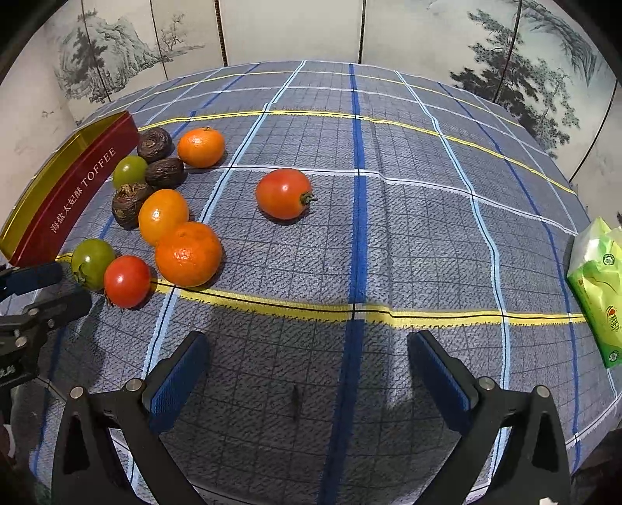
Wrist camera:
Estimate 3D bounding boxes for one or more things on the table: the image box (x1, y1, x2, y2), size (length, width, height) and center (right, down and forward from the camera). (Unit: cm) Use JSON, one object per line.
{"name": "red tomato", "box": [103, 255, 151, 308], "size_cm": [3.0, 2.8, 2.6], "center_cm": [-10.7, 1.9, 11.4]}
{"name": "red tomato", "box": [255, 168, 316, 220], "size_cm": [3.1, 2.6, 2.7], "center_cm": [-1.6, -3.1, 14.3]}

